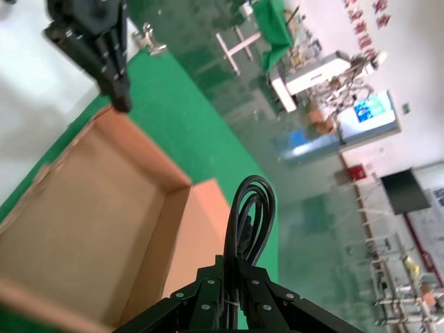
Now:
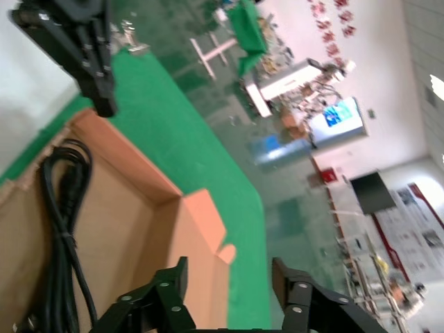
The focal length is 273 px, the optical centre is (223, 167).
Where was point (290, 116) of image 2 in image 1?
[317, 111]
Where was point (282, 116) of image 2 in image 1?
[309, 111]
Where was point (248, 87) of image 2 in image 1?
[273, 82]
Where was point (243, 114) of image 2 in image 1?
[267, 109]
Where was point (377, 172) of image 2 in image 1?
[410, 170]
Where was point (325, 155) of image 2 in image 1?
[354, 151]
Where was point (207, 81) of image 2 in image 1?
[232, 76]
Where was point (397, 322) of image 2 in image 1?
[428, 327]
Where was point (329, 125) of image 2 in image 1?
[360, 121]
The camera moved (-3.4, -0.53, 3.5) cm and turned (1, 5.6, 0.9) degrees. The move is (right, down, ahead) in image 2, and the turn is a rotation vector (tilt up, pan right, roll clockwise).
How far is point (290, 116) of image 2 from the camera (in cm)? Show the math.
In image 1: (317, 111)
Lens distortion: small
With the camera's turn undone = (317, 111) rotated by (-1, -5.6, -0.9) degrees = (287, 116)
Shift in x = 287 − 290 = -3 px, too small to triangulate
Estimated depth ≈ 578.4 cm
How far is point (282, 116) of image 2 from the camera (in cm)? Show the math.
In image 1: (309, 111)
Lens distortion: small
With the camera's turn undone = (309, 111) rotated by (-1, -5.6, -0.9) degrees = (279, 116)
Shift in x = 279 − 282 = -3 px, too small to triangulate
Estimated depth ≈ 577.7 cm
